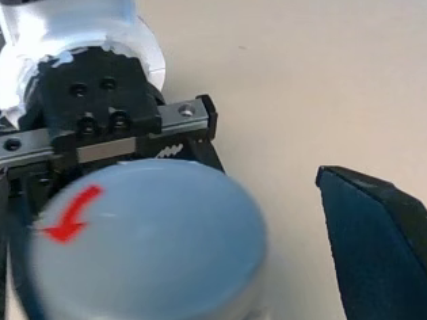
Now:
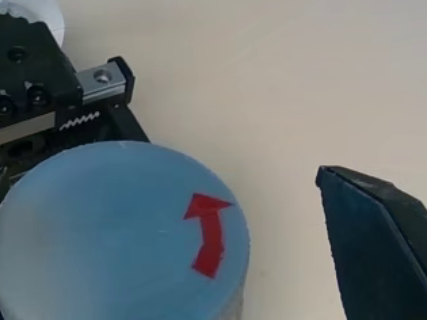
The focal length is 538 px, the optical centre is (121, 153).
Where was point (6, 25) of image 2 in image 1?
[105, 59]
